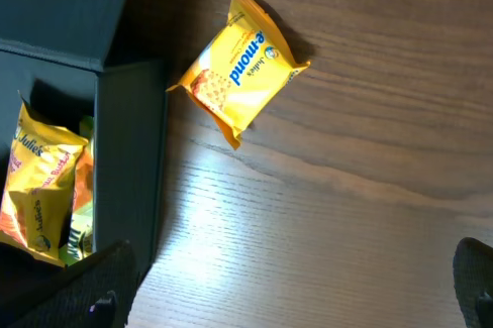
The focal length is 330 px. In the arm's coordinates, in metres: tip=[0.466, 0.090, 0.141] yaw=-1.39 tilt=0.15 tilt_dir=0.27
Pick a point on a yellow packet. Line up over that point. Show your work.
Yellow packet: pixel (244, 67)
Where the gripper would land: (293, 136)
Error right in the picture ~ -0.029 m
Error up in the picture ~ 0.050 m
Picture right, in the arm's axes = (cos(yaw), sin(yaw)) = (cos(-1.39), sin(-1.39)) = (0.180, -0.984)
Picture up, in the arm's axes = (-sin(yaw), cos(yaw)) = (0.984, 0.180)
Move = error right * picture right + error up * picture up = -0.029 * (0.180, -0.984) + 0.050 * (0.984, 0.180) = (0.044, 0.038) m
New position = tip + move = (0.466, 0.090) + (0.044, 0.038) = (0.510, 0.128) m
Distance to move = sqrt(0.044**2 + 0.038**2) = 0.058 m
Lined up before moving (within 0.02 m)? 0.058 >= 0.02, so no
